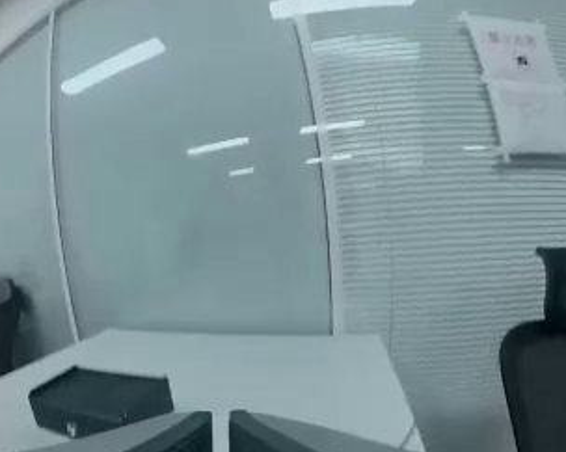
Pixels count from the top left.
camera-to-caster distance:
No caster in view
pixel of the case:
<101, 398>
